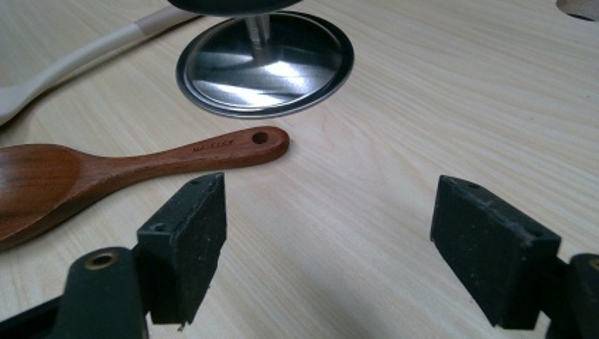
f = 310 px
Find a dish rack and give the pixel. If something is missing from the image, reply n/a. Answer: n/a
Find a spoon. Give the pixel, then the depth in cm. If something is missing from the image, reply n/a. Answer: (141, 170), 18.3 cm
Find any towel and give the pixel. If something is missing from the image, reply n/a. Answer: n/a
